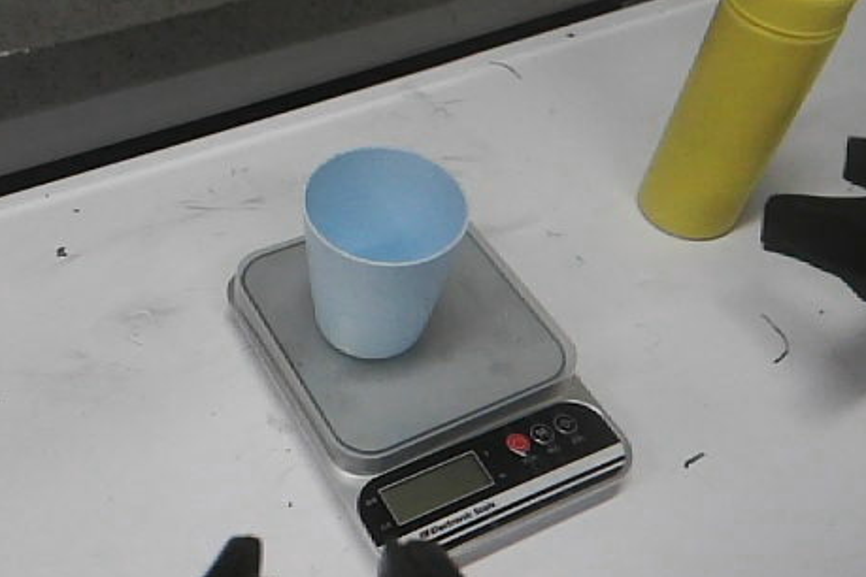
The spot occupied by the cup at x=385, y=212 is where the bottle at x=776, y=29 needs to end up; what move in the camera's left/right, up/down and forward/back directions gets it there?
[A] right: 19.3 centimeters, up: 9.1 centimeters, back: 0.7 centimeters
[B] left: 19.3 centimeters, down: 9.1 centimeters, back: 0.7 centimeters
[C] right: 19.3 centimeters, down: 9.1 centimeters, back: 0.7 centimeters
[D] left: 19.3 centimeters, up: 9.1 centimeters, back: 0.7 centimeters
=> B
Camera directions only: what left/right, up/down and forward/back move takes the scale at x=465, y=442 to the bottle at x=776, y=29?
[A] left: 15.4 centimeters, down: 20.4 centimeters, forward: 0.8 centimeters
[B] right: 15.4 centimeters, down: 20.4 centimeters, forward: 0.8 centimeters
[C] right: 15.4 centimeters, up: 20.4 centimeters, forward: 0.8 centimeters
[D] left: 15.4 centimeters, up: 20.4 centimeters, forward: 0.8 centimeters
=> C
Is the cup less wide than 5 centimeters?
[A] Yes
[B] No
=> B
